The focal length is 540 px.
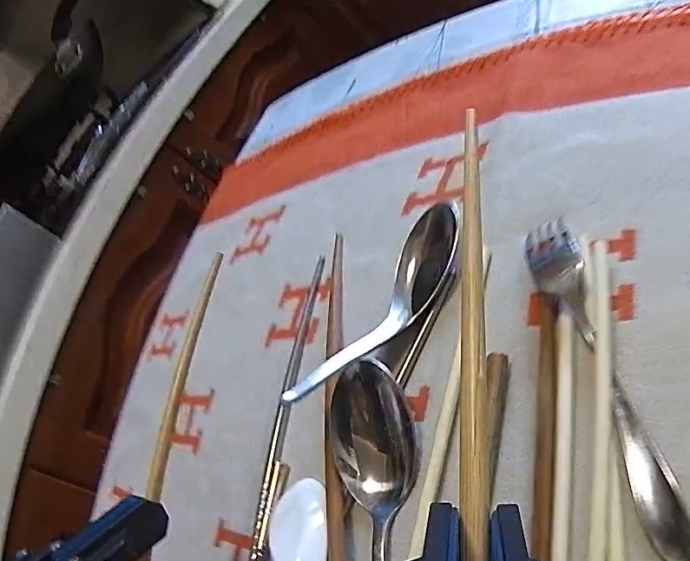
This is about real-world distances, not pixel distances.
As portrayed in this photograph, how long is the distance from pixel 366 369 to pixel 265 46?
735mm

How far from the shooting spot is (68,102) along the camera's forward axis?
714 millimetres

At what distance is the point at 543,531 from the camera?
0.497 feet

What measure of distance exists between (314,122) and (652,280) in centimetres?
35.8

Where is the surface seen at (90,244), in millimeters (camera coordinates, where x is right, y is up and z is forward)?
(-283, 52, 543)

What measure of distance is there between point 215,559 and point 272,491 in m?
0.057

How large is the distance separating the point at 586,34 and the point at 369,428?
0.917 feet

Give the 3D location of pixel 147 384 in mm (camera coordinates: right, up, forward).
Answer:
(-168, -78, 420)

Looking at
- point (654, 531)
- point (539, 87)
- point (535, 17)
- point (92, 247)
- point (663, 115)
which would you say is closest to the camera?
point (654, 531)

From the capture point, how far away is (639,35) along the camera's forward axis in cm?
26.7

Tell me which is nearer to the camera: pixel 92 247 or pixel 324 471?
pixel 324 471

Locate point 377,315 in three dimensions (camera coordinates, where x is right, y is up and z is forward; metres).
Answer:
(0.016, -0.018, 0.269)

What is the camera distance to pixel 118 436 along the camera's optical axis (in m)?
0.418

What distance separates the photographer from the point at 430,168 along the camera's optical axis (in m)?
0.312

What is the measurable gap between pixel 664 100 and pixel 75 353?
56.3 cm

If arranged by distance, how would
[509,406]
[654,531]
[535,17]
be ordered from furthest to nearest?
[535,17]
[509,406]
[654,531]

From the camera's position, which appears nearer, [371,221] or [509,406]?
[509,406]

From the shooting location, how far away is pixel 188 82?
670 mm

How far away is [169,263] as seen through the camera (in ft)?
2.096

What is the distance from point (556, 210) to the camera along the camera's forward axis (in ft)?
0.753

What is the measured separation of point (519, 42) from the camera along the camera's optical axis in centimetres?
34.3

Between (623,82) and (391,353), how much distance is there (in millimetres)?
194

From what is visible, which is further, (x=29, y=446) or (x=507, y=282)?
(x=29, y=446)
